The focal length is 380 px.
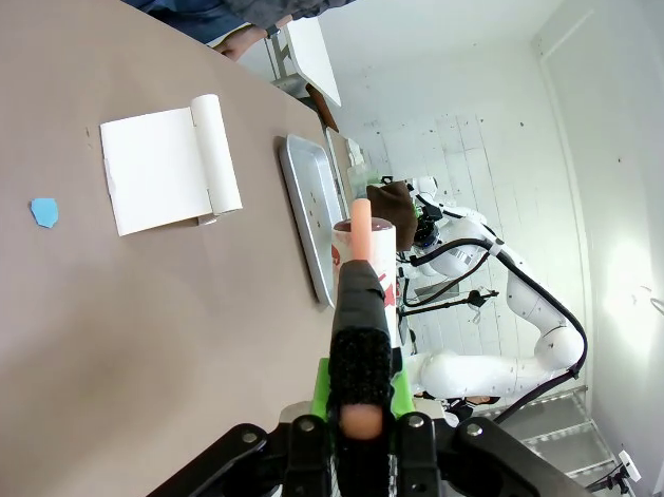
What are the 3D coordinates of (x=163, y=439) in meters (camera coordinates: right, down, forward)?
(-0.145, 0.164, 0.279)

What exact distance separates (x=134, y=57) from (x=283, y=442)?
403mm

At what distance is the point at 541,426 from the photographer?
3189mm

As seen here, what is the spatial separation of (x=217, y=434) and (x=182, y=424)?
2.29 inches

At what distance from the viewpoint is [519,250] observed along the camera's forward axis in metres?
3.381

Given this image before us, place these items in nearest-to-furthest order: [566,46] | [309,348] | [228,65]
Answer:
1. [228,65]
2. [309,348]
3. [566,46]

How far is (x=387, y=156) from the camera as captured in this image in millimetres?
3603

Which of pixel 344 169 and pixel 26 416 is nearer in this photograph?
pixel 26 416

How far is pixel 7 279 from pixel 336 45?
343.6 centimetres

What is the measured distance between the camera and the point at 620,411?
2.578 m

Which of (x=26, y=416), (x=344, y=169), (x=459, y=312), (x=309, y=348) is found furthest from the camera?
(x=459, y=312)

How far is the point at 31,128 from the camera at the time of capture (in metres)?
0.209

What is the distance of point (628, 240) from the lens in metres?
2.303

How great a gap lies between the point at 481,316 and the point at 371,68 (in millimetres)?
2639

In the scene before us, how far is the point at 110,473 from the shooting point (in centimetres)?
21.4

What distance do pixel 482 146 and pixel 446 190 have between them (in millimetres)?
558

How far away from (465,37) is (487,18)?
370 mm

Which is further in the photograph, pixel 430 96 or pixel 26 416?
pixel 430 96

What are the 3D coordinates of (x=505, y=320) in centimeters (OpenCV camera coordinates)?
(168.8, 69.5, 344.0)

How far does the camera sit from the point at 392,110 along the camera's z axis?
3.495m

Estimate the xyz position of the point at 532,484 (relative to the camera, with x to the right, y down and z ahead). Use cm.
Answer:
(4.7, 5.6, 7.0)

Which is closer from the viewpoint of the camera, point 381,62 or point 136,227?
point 136,227

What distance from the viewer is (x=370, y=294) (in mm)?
143
